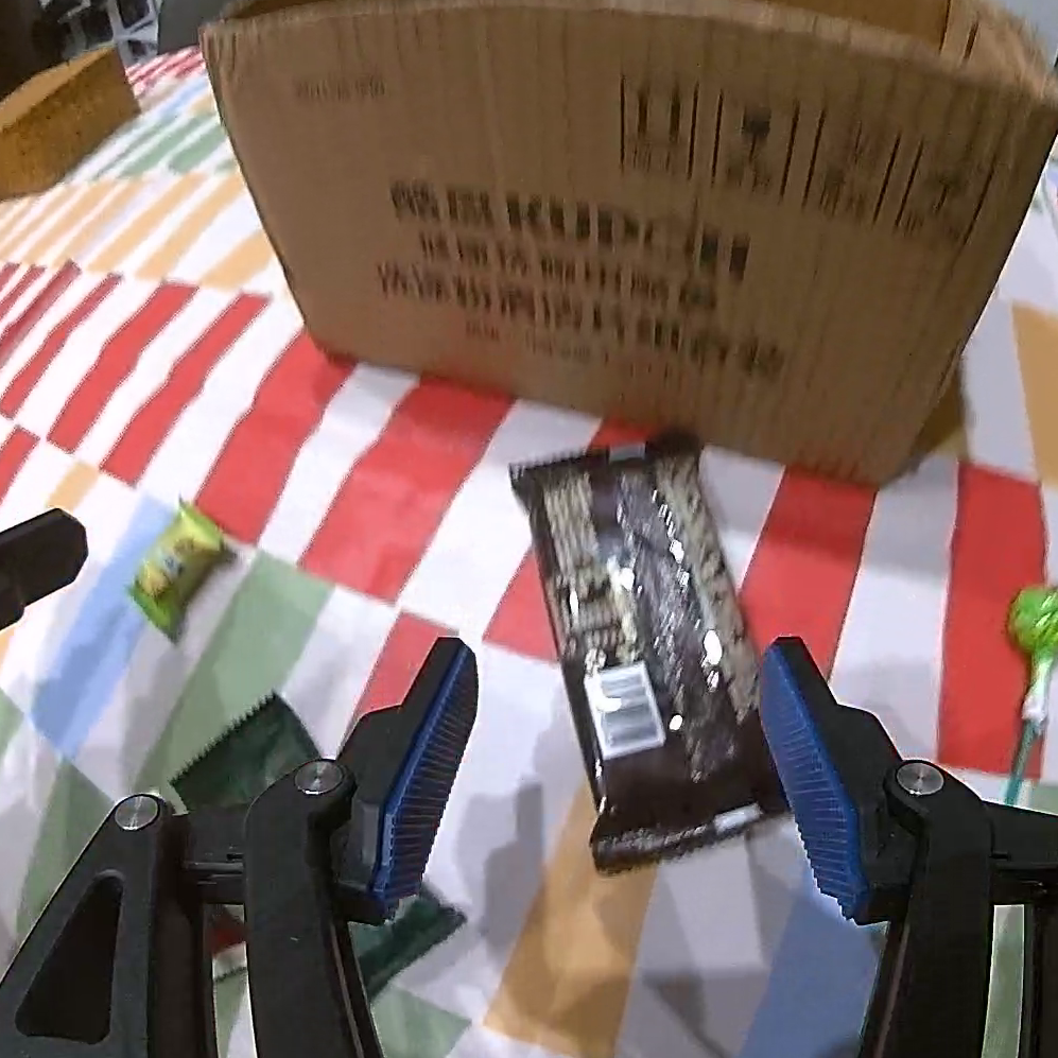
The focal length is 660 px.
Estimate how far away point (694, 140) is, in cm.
13.0
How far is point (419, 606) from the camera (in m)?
0.199
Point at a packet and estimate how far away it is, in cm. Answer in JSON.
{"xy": [658, 656], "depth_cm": 17.5}
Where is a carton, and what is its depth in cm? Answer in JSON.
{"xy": [723, 183], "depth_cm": 13.6}
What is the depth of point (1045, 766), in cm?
16.2
